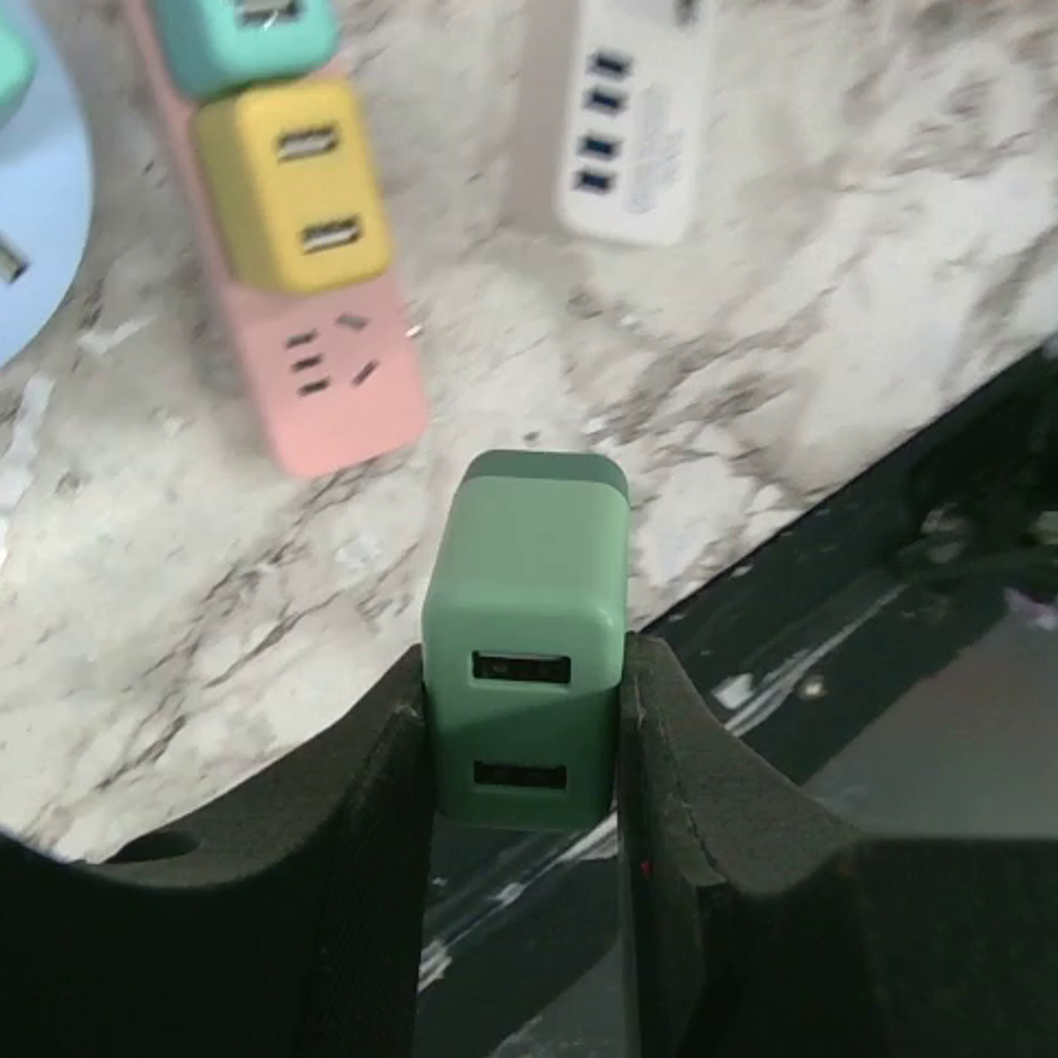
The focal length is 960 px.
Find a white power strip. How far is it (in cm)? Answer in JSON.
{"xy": [618, 54], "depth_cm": 26.7}
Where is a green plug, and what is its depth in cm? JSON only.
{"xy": [525, 596], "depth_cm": 11.8}
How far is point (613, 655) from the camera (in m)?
0.120
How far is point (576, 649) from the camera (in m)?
0.119
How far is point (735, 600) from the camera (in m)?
0.392
